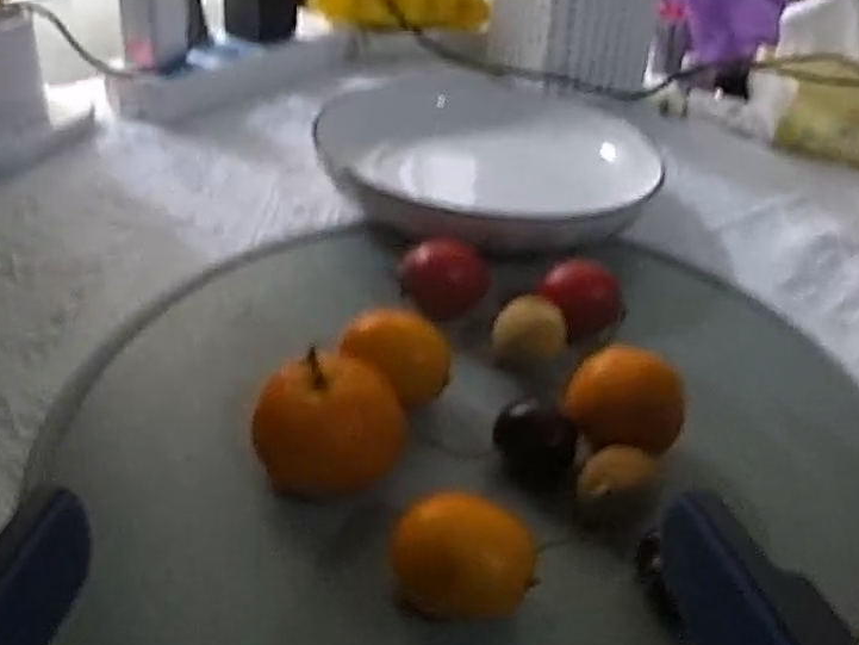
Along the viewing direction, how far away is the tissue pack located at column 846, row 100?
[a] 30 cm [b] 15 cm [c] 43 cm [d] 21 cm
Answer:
c
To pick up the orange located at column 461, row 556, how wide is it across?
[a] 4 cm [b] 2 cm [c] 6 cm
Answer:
a
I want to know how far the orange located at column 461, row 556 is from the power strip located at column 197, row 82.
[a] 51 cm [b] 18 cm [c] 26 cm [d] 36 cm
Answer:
d
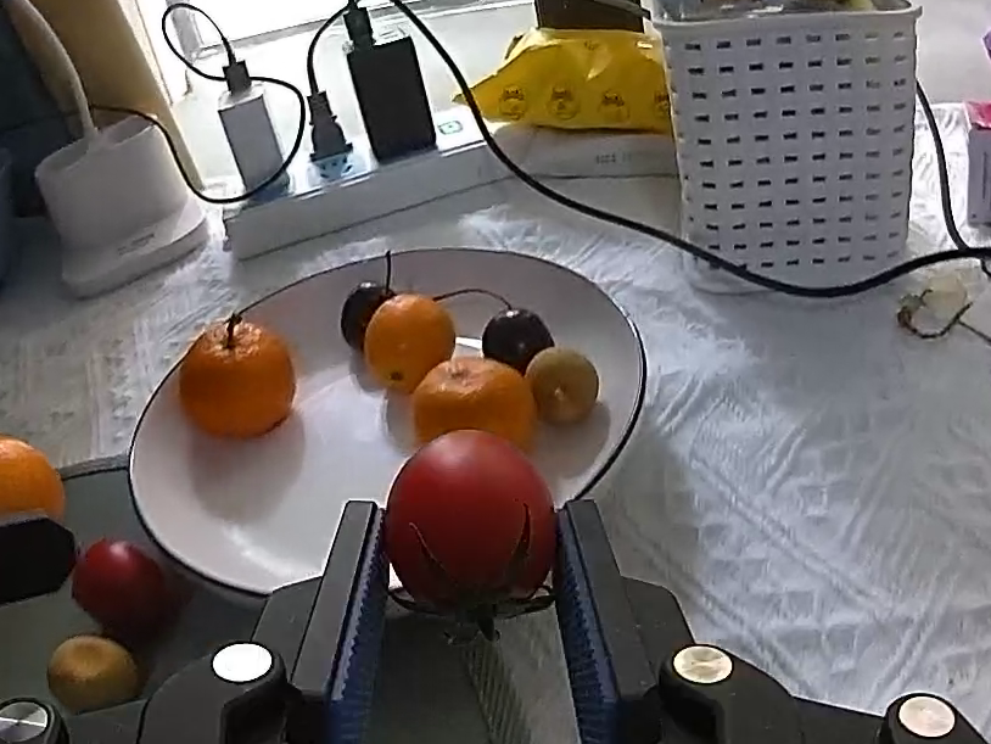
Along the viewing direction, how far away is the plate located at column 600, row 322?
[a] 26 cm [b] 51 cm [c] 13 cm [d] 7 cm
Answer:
a
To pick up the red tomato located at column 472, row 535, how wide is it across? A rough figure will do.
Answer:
3 cm
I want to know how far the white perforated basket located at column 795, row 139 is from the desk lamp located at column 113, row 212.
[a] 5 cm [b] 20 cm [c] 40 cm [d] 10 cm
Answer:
c
